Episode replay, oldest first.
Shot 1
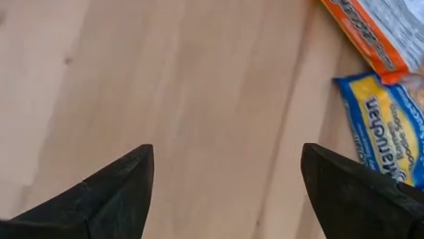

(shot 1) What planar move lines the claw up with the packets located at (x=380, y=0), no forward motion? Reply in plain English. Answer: Shift 0.154 metres to the right and 0.053 metres up.
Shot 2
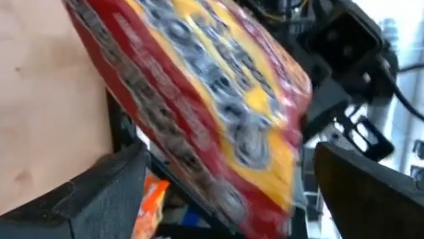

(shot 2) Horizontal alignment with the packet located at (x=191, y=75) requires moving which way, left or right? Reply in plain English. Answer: For the packet located at (x=191, y=75), it's left.
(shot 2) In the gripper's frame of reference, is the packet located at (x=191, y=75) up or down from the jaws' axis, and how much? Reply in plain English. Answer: A correction of 0.029 metres up.
